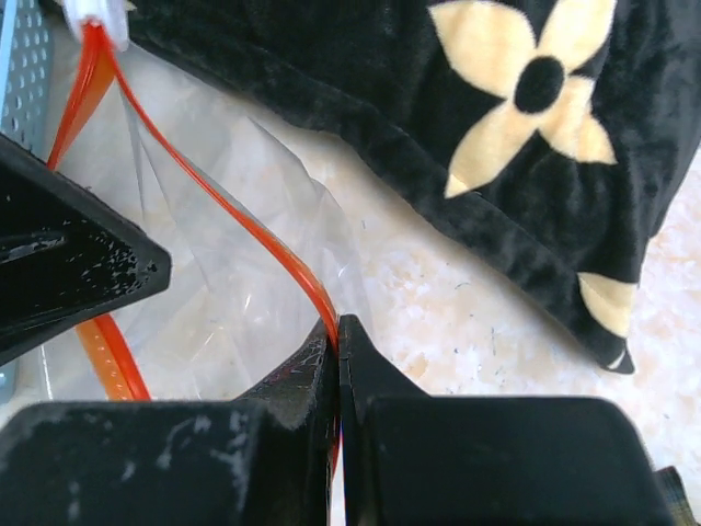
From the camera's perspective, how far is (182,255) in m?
0.315

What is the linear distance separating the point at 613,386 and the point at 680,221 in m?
0.228

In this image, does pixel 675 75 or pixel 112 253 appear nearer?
pixel 112 253

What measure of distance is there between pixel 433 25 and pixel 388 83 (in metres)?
0.043

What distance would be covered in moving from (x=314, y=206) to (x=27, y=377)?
0.755 feet

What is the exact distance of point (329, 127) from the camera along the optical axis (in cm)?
31.9

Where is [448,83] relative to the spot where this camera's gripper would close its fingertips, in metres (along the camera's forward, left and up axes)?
(0.117, -0.065, 0.134)

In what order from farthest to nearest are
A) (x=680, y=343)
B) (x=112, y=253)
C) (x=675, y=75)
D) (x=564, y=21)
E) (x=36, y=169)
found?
(x=680, y=343), (x=675, y=75), (x=564, y=21), (x=112, y=253), (x=36, y=169)

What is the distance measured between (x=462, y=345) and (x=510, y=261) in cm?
8.4

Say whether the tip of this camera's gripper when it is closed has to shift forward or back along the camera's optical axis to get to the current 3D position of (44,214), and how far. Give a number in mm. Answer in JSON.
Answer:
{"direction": "back", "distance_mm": 57}

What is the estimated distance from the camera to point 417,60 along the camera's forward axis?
0.858 feet

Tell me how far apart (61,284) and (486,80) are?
250mm

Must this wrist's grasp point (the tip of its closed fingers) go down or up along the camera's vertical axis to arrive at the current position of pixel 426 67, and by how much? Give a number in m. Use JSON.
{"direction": "up", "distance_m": 0.143}

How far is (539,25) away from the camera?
249 mm

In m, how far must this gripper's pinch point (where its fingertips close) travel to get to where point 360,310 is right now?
0.199

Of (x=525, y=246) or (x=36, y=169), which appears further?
(x=525, y=246)

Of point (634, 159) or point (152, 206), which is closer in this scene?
point (634, 159)

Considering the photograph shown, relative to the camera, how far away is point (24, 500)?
1.17 inches

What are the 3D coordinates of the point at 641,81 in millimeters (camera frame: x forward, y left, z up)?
(274, -188, 119)

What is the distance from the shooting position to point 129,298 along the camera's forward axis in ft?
0.386

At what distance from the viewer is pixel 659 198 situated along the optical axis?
0.308 metres

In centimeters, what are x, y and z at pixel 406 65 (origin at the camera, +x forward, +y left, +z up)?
(26.5, -3.5, 12.5)

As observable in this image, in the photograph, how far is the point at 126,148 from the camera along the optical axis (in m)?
0.323

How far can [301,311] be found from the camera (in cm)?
33.0

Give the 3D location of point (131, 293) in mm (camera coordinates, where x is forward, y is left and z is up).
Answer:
(118, 60, -7)

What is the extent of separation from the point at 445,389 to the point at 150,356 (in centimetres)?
22.7

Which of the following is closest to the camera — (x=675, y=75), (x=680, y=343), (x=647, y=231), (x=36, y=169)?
(x=36, y=169)
